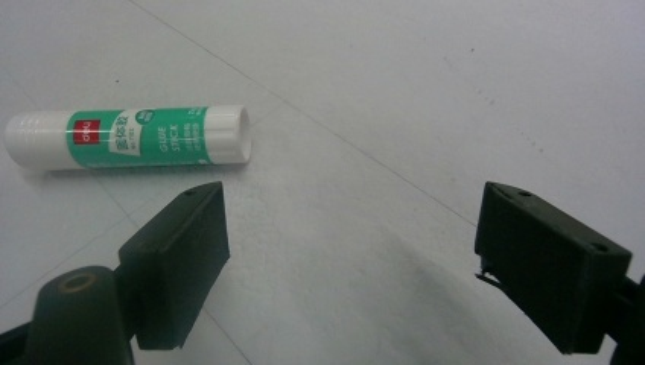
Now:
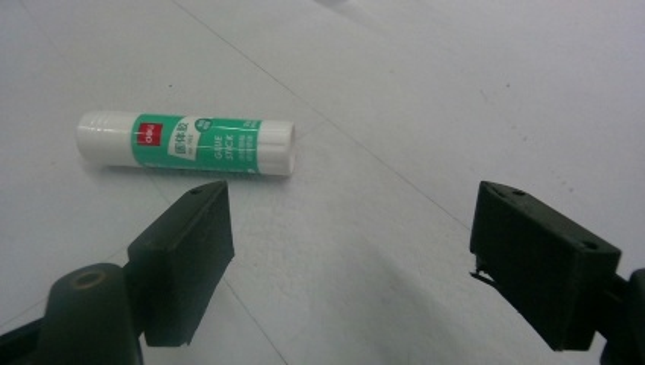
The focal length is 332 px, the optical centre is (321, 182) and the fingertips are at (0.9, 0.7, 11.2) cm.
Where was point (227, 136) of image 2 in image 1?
[171, 126]
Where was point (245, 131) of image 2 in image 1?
[190, 119]
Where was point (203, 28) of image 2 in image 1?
[150, 18]
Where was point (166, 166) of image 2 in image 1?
[111, 165]
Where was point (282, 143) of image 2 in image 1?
[230, 128]
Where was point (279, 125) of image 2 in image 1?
[227, 110]
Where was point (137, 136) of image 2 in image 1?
[73, 135]
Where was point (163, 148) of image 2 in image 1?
[103, 145]
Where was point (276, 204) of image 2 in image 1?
[233, 194]
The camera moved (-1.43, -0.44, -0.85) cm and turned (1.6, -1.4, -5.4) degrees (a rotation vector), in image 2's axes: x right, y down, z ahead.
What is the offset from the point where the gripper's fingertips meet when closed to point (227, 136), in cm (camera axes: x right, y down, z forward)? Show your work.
Same point in image 1: (171, 126)
Lens distortion: small
Without the rotation = (171, 126) rotated by (-1.6, 1.4, 5.4) degrees = (187, 123)
Disparity in x = 187 - 227 = -40 px
Pixels from centre = 187 - 321 = -134 px
Depth = (focal length * move right - pixels from centre * move ahead) / disparity = (332 * (-1.43) - (-134) * (-0.85)) / (-40) = (-474.76 - 113.9) / (-40) = -588.66 / (-40) = 14.7 cm
Right of the camera = (x - centre x) * depth / focal length = (227 - 321) * 14.7 / 332 = -4.2 cm
Down from the camera = (y - centre y) * depth / focal length = (136 - 182) * 14.7 / 332 = -2.0 cm
From the fingertips = (right, down, depth) - fingertips = (-4.2, -2.0, 14.7) - (0.9, 0.7, 11.2) = (-5.1, -2.7, 3.5) cm
Would the fingertips close on that exact spot? no
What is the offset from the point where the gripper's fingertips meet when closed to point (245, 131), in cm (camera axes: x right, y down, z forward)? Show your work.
Same point in image 1: (190, 119)
Lens distortion: small
Without the rotation = (190, 119) rotated by (-1.6, 1.4, 5.4) degrees = (206, 118)
Disparity in x = 206 - 245 = -39 px
Pixels from centre = 206 - 321 = -115 px
Depth = (focal length * move right - pixels from centre * move ahead) / disparity = (332 * (-1.43) - (-115) * (-0.85)) / (-39) = (-474.76 - 97.75) / (-39) = -572.51 / (-39) = 14.7 cm
Right of the camera = (x - centre x) * depth / focal length = (245 - 321) * 14.7 / 332 = -3.4 cm
Down from the camera = (y - centre y) * depth / focal length = (131 - 182) * 14.7 / 332 = -2.3 cm
From the fingertips = (right, down, depth) - fingertips = (-3.4, -2.3, 14.7) - (0.9, 0.7, 11.2) = (-4.3, -3.0, 3.5) cm
Would the fingertips close on that exact spot? no
